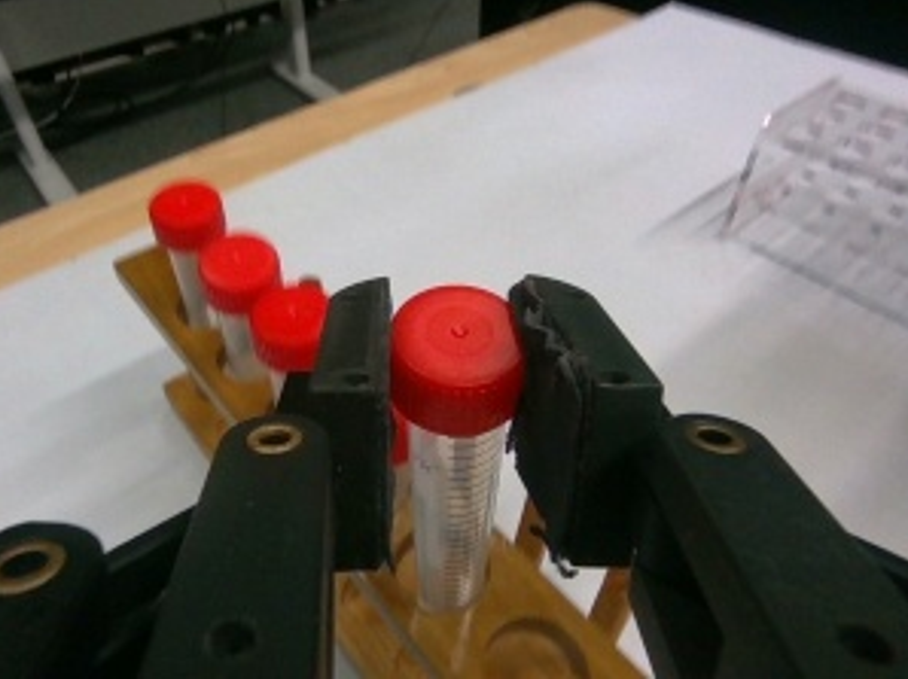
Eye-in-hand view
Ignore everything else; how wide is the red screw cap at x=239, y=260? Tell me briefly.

It measures about 2.0 centimeters.

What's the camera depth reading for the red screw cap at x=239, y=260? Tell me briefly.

Depth: 16.9 centimeters.

